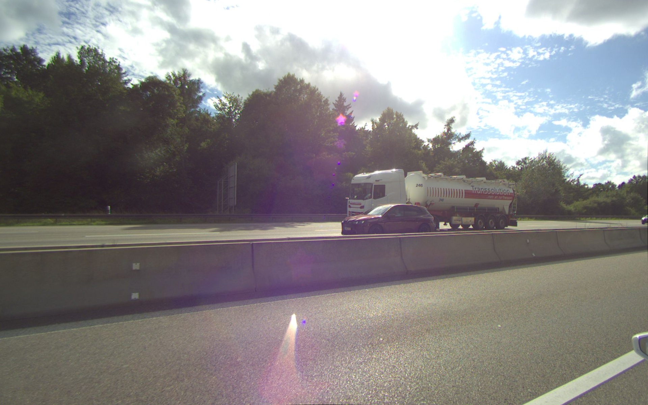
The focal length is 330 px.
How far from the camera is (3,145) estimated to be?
1370 inches

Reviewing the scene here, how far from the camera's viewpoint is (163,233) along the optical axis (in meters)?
16.2

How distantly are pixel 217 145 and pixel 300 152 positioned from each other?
636 inches

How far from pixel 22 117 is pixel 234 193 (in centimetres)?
2943

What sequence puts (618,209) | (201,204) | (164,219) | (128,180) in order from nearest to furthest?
(164,219), (128,180), (201,204), (618,209)

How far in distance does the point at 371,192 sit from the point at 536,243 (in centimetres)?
1038

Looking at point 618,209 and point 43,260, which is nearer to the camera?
point 43,260

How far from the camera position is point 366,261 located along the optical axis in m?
7.15

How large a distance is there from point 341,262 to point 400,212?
9.22 m

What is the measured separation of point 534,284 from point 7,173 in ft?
159

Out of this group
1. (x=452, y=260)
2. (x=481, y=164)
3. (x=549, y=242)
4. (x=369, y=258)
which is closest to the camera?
(x=369, y=258)

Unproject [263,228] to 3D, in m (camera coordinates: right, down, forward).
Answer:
(-3.81, 1.36, 19.98)

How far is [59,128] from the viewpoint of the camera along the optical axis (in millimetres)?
36956

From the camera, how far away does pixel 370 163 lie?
51448mm

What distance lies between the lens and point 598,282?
6.78 m

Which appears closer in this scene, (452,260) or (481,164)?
(452,260)

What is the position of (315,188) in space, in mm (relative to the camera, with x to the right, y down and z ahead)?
(-1358, -1915, 39397)

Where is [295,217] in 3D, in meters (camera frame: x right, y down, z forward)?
(-3.09, 1.18, 32.89)

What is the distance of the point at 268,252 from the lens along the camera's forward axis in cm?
609

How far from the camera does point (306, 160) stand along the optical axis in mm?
45488

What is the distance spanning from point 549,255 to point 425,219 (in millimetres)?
6474

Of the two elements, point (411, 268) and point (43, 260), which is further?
point (411, 268)

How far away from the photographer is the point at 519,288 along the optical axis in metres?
6.17
